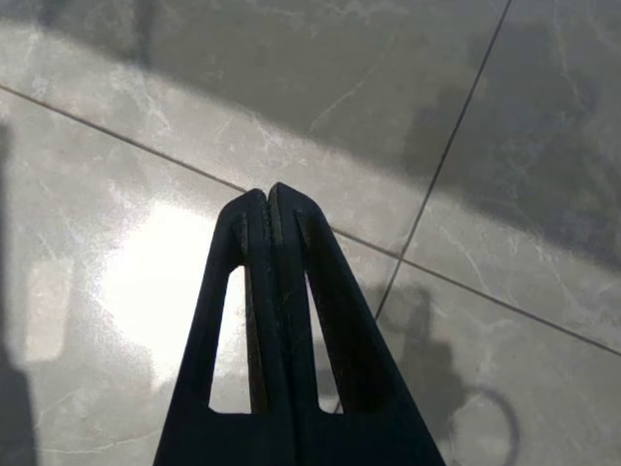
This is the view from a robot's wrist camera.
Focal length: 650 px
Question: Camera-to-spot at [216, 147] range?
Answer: Approximately 64.3 cm.

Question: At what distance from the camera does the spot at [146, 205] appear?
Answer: Approximately 63.2 cm.

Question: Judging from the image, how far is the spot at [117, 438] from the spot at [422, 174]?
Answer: Approximately 39.7 cm.

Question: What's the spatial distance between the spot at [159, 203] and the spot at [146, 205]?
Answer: Approximately 1.3 cm.

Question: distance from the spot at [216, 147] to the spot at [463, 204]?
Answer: Approximately 25.0 cm.

